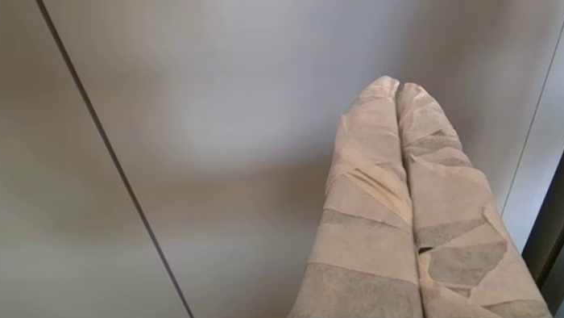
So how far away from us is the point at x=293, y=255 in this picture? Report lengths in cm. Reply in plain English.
The point at x=293, y=255 sits about 69.5 cm away.
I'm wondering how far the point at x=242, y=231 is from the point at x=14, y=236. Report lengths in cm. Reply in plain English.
22.7 cm or so.
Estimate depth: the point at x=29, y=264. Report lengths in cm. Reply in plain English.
I'd estimate 58.9 cm.
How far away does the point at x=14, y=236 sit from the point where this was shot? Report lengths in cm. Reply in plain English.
Estimated at 55.1 cm.
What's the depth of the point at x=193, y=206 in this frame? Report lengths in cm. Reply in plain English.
That's 57.6 cm.
